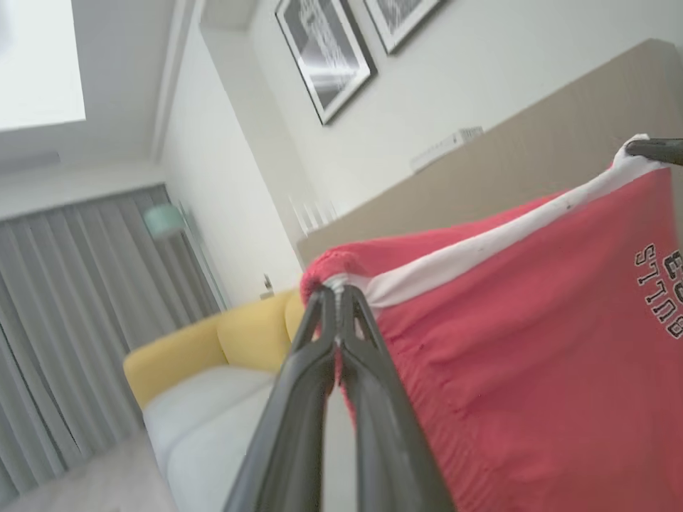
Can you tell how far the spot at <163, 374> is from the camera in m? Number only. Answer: 2.35
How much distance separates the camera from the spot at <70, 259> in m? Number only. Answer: 2.95
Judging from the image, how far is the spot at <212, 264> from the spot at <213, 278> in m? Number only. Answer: 0.17
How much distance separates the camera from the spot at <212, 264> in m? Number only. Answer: 3.16
